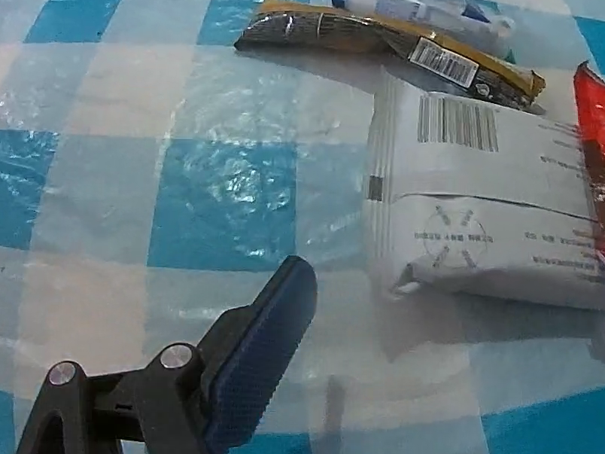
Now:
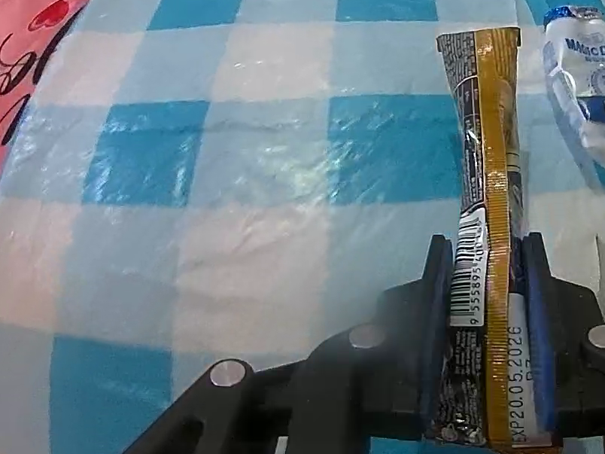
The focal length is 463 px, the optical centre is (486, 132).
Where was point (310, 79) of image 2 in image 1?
out of view
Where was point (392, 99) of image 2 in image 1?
out of view
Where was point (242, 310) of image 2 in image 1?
[117, 106]
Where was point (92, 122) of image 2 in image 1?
out of view
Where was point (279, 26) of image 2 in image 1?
out of view
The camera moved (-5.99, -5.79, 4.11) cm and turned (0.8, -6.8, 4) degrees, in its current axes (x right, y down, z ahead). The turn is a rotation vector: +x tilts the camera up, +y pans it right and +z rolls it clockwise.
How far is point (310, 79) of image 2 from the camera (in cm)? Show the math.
Match in image 1: out of view, so can't triangulate
Estimated depth ≈ 20.2 cm
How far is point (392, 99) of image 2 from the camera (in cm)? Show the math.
Match in image 1: out of view, so can't triangulate
Estimated depth ≈ 20.4 cm
